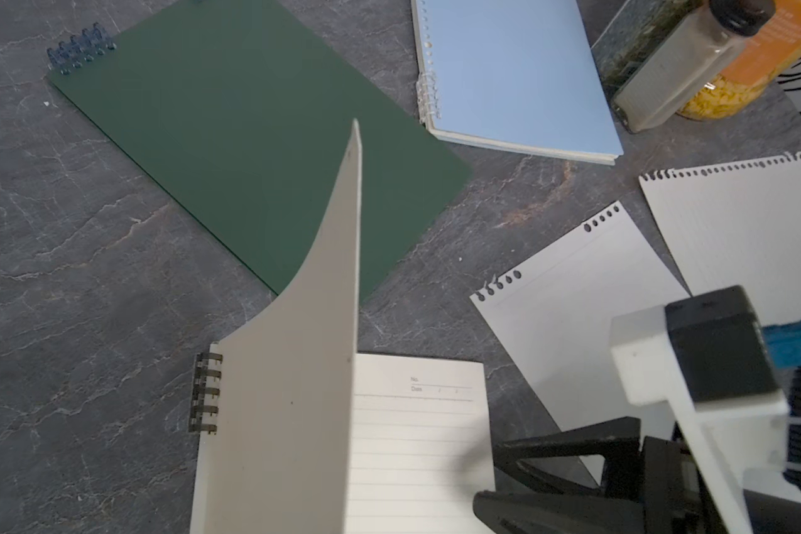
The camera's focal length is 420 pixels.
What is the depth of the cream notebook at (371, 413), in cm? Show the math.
Actual size ≈ 18.5 cm
Edge pixels: (191, 413), (487, 413)
Size in the image = 487 - 191 = 296 px
Depth = focal length * actual size / size in the image = 420 * 18.5 / 296 = 26.2 cm
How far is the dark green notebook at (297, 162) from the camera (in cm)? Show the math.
Actual size ≈ 26.3 cm
Edge pixels: (141, 22), (401, 256)
Size in the image = sqrt((401 - 141)^2 + (256 - 22)^2) = 350 px
Depth = focal length * actual size / size in the image = 420 * 26.3 / 350 = 31.6 cm
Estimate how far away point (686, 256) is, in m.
0.36
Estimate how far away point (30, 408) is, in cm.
23.1
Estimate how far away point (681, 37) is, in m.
0.34
